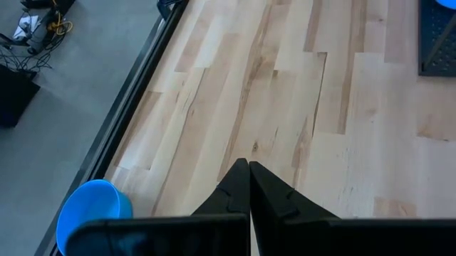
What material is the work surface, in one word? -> Wood
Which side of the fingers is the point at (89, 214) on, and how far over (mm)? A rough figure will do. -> 260 to the left
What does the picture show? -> A mostly empty wooden tabletop seen from above a black gripper, with blue objects at the left and top right edges and a grey floor beyond.
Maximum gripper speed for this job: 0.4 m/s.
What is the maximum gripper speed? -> The maximum gripper speed is 0.4 m/s.
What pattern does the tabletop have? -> It has long strips of light and darker wood grain with a few dark knots.
